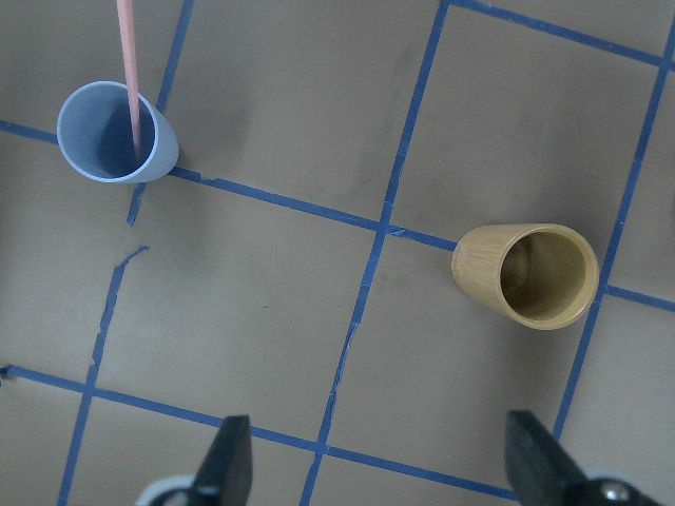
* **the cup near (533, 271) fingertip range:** 37.1 centimeters
